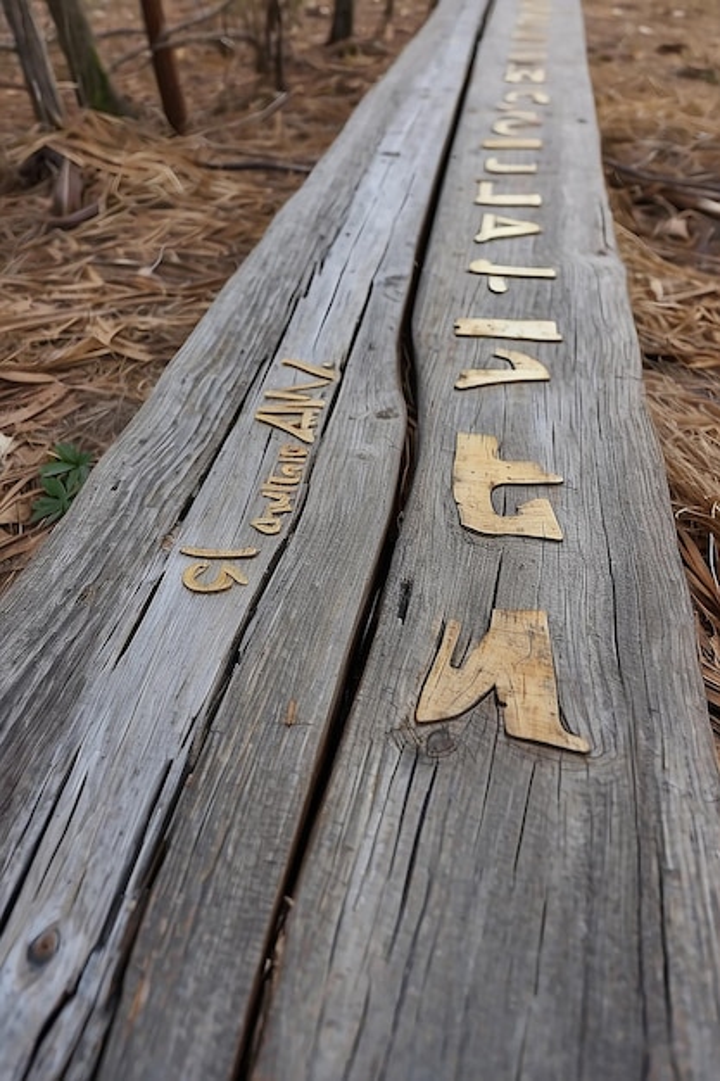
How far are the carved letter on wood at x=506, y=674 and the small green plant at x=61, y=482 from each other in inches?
approx. 15in
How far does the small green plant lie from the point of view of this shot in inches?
approx. 35in
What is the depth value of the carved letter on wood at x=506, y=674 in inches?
approx. 25in
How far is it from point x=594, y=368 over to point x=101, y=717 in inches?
approx. 18in
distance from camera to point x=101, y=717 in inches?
approx. 25in
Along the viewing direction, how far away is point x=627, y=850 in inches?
approx. 23in
